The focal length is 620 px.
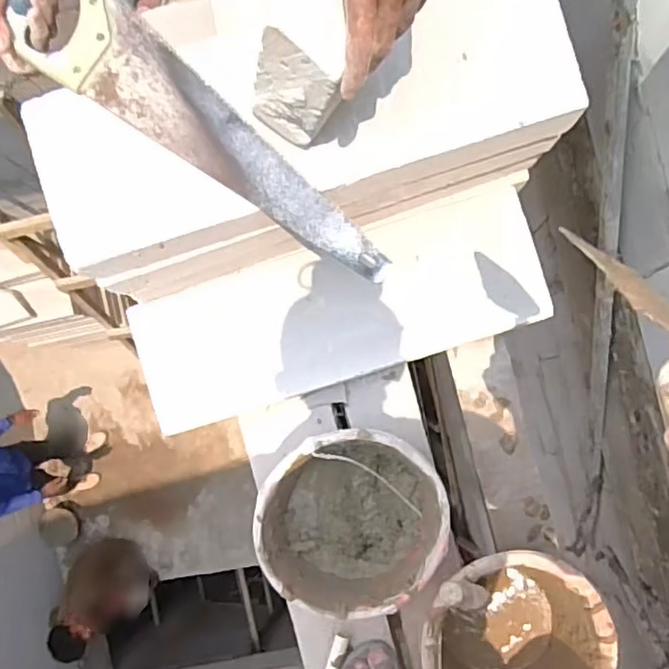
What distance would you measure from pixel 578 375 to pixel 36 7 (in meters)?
1.246

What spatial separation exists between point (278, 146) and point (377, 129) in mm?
111

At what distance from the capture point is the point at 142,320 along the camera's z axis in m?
0.924

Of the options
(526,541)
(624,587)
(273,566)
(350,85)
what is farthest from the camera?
(624,587)

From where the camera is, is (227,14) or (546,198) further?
(546,198)

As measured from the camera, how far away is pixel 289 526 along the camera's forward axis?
890 millimetres

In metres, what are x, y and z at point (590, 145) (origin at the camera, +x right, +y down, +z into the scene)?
(0.423, -0.310, 1.059)

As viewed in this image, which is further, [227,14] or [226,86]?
[227,14]

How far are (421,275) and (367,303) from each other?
0.088 m

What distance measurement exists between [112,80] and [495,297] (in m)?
0.568

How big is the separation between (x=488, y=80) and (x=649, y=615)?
1.097m

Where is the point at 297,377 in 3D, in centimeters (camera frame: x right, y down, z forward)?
(-5.6, 6.6, 91.7)

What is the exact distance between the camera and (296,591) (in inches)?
32.28

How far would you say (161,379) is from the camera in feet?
3.126

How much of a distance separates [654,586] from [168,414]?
0.990m

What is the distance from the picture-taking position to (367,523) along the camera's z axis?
0.933 meters

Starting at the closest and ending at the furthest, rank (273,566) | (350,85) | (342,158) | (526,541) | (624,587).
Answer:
(350,85) → (342,158) → (273,566) → (526,541) → (624,587)

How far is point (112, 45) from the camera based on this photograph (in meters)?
0.723

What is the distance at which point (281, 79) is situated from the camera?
56.2 centimetres

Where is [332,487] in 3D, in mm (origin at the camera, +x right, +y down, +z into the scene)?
(-3, 233, 924)

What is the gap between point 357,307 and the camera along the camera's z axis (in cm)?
91.8

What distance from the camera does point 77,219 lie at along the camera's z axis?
0.751 m
